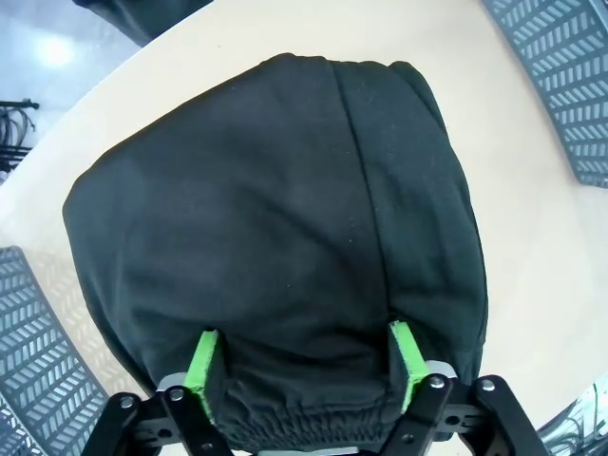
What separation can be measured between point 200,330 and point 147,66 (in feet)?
0.833

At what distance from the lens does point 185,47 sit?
263 mm

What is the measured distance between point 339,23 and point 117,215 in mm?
239

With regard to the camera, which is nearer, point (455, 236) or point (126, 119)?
point (455, 236)

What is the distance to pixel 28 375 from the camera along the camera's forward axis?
0.223 m

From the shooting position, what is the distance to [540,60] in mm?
226

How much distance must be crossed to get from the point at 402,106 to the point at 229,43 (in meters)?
0.215

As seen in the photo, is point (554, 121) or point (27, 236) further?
point (27, 236)

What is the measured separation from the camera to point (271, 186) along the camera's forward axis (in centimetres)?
11.7

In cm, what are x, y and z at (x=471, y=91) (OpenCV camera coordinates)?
(15.0, -12.1, 26.1)

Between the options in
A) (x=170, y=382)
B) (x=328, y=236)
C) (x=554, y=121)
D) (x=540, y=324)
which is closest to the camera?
(x=170, y=382)

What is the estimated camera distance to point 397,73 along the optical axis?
112 mm

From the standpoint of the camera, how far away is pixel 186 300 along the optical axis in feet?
0.407

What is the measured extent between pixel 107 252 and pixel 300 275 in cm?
8.6

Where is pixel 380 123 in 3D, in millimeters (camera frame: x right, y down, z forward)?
(27, -35, 110)

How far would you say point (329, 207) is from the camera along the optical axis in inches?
4.58

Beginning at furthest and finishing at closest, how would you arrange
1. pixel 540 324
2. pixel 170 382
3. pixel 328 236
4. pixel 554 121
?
1. pixel 540 324
2. pixel 554 121
3. pixel 328 236
4. pixel 170 382

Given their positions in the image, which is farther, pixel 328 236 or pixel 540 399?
pixel 540 399

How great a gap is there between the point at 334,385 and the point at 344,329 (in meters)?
0.024

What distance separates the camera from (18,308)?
0.830 ft

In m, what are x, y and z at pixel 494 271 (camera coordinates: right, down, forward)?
(0.178, 0.039, 0.281)

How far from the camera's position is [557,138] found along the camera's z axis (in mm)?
262

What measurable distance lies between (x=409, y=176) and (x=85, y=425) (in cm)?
36.2
